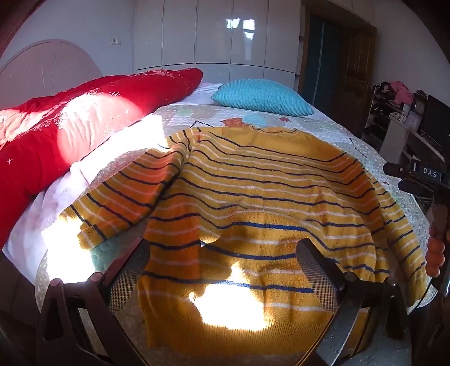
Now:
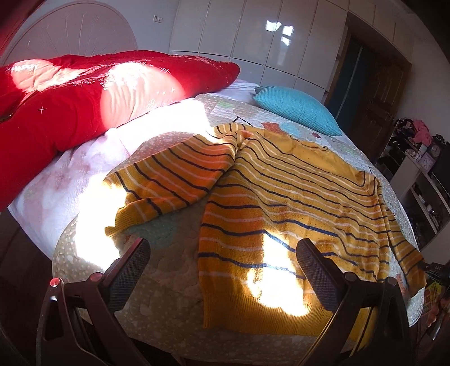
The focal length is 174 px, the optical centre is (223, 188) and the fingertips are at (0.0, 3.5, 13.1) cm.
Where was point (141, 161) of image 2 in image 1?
[93, 190]
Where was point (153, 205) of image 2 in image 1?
[99, 230]
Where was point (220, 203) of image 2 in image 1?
[162, 217]
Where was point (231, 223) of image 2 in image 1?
[171, 237]
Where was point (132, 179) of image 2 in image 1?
[86, 209]
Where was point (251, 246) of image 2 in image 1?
[187, 259]
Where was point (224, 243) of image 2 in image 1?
[160, 260]
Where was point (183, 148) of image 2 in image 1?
[133, 167]
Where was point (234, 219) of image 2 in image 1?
[175, 232]
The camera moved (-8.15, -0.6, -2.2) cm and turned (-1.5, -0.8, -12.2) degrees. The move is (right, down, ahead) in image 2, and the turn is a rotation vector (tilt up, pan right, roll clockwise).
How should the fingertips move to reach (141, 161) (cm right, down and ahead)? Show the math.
Same point in image 1: (93, 190)
Lens distortion: too large to triangulate
Estimated depth ≈ 26.7 cm
Right of the camera ≈ -13.8 cm
Down from the camera ≈ -4.5 cm
From the fingertips = (right, down, depth) − fingertips = (-13.8, -4.5, 26.7) − (0.0, 3.5, 13.1) = (-13.8, -8.0, 13.6) cm
Would closing now pinch that exact spot? no
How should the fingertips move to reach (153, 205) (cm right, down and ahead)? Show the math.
Same point in image 1: (99, 230)
Lens distortion: too large to triangulate
Estimated depth ≈ 20.5 cm
Right of the camera ≈ -8.7 cm
Down from the camera ≈ 2.1 cm
From the fingertips = (right, down, depth) − fingertips = (-8.7, 2.1, 20.5) − (0.0, 3.5, 13.1) = (-8.7, -1.4, 7.4) cm
Would closing now pinch that exact spot? no
